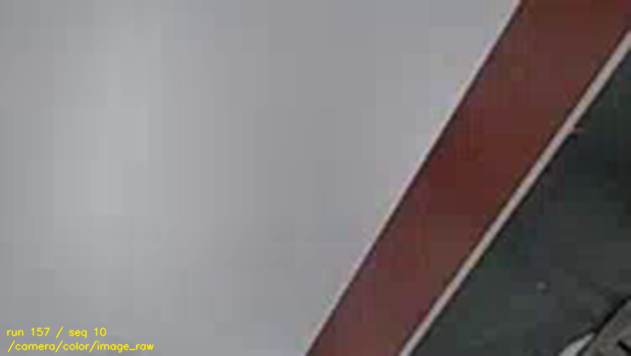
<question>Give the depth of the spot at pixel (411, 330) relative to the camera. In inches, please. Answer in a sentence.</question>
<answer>The distance from the camera to the spot at pixel (411, 330) is 134.9 in.</answer>
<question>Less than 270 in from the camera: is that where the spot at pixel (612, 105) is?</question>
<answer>Yes</answer>
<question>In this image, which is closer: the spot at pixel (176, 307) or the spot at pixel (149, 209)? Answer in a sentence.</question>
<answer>Looking at the spot at pixel (176, 307) and the spot at pixel (149, 209), the camera sits closer to the spot at pixel (149, 209).</answer>
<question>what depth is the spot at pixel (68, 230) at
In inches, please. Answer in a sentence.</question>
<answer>The camera sees the spot at pixel (68, 230) at a depth of 15.3 in.</answer>
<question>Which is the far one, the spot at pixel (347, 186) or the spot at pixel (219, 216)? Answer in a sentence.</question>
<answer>Between the spot at pixel (347, 186) and the spot at pixel (219, 216), the object deeper in the scene is the spot at pixel (347, 186).</answer>
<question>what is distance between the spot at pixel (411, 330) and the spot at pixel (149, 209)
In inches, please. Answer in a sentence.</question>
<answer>A straight line from the spot at pixel (411, 330) to the spot at pixel (149, 209) would be 123.1 in long.</answer>
